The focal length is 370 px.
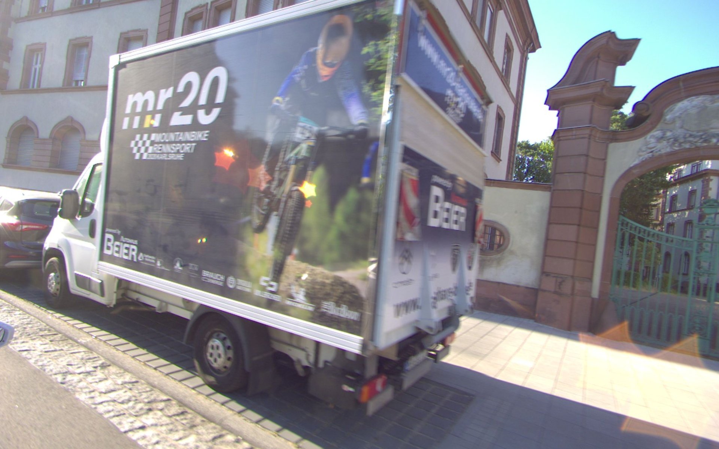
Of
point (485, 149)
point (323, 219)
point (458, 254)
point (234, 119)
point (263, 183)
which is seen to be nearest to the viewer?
point (323, 219)

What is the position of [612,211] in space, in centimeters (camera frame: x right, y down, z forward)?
(535, -48, 787)

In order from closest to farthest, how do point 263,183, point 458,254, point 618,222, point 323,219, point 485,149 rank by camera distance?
point 323,219, point 263,183, point 458,254, point 485,149, point 618,222

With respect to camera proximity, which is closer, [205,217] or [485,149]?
[205,217]

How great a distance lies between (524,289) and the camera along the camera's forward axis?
8.40 meters

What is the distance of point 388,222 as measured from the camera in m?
2.30

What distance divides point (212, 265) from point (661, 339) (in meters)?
8.75

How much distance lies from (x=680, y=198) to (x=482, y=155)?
211ft

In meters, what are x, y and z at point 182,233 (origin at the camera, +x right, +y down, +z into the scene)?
(-1.59, -0.01, 3.28)

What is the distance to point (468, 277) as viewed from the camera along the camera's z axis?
3.77 meters

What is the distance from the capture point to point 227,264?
2940mm

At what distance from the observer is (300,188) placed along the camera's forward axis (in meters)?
2.62

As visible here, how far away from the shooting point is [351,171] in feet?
7.81

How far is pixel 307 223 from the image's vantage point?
2.59 m

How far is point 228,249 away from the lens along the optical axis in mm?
2943

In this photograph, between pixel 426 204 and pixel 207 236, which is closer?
pixel 426 204

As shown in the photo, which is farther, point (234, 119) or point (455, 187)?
point (455, 187)

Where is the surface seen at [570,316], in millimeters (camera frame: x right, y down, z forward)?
(4344, 1646, 7684)

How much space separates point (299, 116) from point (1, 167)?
90.0 feet

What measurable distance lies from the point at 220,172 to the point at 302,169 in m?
0.87

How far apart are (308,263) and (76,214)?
155 inches

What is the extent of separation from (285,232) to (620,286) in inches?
316

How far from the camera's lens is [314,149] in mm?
2556
